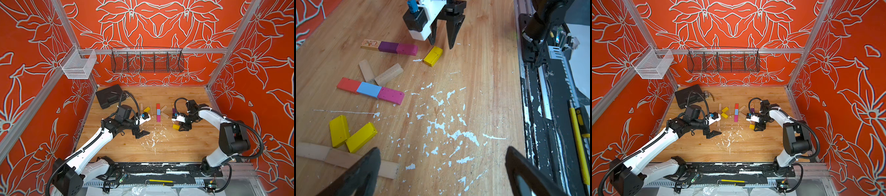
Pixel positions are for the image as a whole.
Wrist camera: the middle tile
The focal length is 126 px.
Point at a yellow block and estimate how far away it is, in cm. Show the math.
Location: (339, 131)
Opposite edges: (337, 117), (341, 145)
Size in pixels = sqrt((341 - 337)^2 + (145 - 117)^2) = 28 px
Real size ≈ 6.2 cm
Depth = focal length * real size / size in pixels = 126 * 6.2 / 28 = 27.9 cm
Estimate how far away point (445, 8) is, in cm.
27.4
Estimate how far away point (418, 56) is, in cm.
38.7
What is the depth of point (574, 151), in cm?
25.8
